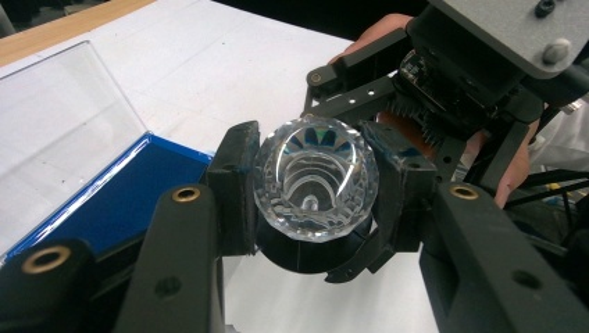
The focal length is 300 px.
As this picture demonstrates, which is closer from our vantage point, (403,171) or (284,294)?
(403,171)

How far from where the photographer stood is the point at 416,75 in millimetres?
149

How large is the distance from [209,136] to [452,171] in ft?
0.752

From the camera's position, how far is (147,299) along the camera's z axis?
49 millimetres

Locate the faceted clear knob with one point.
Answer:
(316, 178)

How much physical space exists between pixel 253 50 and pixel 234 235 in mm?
397

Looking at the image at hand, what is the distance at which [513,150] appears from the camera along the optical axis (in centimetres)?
13.4

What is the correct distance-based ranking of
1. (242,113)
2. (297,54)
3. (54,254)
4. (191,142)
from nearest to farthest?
(54,254) → (191,142) → (242,113) → (297,54)

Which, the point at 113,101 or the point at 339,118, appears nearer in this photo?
the point at 339,118

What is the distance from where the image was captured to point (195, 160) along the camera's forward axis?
258 millimetres

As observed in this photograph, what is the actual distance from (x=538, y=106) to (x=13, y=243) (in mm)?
321

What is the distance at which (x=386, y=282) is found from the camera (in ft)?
0.730

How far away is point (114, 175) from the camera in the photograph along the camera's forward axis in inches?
9.23

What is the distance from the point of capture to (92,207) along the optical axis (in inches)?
8.43

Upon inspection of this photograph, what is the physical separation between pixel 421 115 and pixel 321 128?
86 millimetres

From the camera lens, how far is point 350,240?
108mm

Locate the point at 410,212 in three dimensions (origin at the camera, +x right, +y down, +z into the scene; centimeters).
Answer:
(3.2, 1.3, 8.4)

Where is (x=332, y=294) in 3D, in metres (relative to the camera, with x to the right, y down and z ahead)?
(0.026, 0.089, 0.210)
